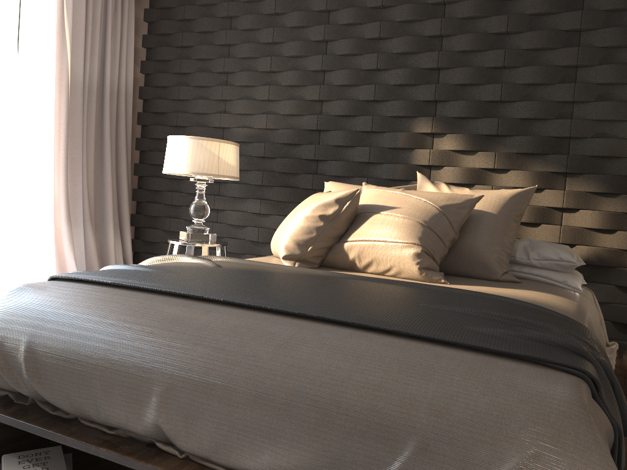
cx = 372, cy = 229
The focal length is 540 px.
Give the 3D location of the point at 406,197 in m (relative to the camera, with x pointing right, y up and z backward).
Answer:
(0.15, 0.14, -2.44)

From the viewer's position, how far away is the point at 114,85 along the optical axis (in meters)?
4.07

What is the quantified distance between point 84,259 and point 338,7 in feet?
8.16

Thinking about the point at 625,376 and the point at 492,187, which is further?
the point at 492,187

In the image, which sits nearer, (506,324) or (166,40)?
(506,324)

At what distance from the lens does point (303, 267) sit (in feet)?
7.69

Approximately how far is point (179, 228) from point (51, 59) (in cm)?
139

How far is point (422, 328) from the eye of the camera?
138cm

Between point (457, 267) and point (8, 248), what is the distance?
111 inches

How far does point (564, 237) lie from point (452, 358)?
1.98 metres

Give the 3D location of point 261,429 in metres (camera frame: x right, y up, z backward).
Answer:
(-0.25, -0.45, -1.21)

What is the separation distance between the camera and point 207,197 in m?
3.97

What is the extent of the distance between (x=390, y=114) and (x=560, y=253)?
1414 millimetres

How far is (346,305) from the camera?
156 cm

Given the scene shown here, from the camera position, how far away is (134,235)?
4.29 m

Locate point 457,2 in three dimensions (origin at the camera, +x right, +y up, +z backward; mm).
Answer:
(513, 1382, -3269)

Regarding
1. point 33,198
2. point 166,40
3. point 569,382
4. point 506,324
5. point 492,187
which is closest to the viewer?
point 569,382

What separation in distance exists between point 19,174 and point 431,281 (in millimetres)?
2775

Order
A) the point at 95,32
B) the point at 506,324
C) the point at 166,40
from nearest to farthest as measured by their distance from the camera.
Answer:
the point at 506,324, the point at 95,32, the point at 166,40

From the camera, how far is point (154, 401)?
1.31 m

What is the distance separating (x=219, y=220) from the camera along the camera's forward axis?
3967mm

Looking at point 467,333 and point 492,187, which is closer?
point 467,333

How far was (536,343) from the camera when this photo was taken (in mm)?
1376
